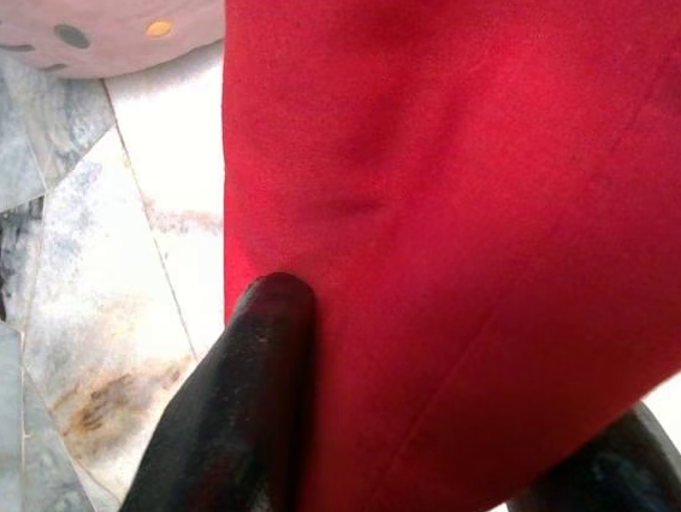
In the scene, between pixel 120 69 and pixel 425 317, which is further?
pixel 120 69

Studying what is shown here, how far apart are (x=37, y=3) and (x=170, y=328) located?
41.0 cm

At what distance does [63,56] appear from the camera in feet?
1.990

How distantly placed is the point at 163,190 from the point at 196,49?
198mm

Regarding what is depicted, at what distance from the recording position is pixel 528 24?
0.059 meters

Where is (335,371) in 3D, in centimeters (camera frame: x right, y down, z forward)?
(-0.1, 1.5, 6.5)

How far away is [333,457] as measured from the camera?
0.200 ft

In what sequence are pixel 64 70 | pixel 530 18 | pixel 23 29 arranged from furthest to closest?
1. pixel 64 70
2. pixel 23 29
3. pixel 530 18

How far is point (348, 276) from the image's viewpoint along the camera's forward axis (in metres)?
0.082

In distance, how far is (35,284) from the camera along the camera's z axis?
0.732 metres

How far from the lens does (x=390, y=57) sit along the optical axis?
69 mm

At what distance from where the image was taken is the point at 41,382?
28.89 inches

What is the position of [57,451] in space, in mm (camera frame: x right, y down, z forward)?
(-421, 290, 734)

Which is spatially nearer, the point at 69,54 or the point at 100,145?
the point at 69,54

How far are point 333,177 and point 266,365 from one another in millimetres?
34

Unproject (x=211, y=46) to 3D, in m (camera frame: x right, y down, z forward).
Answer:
(-0.175, -0.284, 0.672)

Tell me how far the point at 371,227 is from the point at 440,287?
0.025 meters

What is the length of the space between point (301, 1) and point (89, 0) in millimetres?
577

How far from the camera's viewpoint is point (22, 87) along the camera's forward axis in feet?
2.390

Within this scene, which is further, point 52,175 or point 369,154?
point 52,175

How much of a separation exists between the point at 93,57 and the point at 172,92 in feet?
0.341

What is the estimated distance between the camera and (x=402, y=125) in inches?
2.95

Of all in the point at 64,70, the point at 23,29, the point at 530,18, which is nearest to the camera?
the point at 530,18
